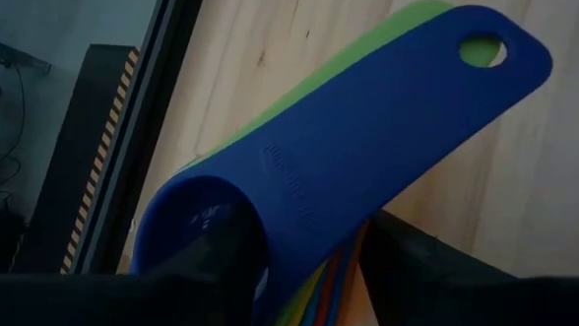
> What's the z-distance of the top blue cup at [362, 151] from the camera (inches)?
3.3 inches
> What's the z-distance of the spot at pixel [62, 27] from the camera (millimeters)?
1947 millimeters
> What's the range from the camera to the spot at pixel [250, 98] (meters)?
0.173 meters
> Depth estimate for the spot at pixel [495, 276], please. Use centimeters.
6.1 centimeters
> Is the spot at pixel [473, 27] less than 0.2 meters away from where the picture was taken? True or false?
true
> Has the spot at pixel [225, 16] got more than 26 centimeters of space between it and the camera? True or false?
false
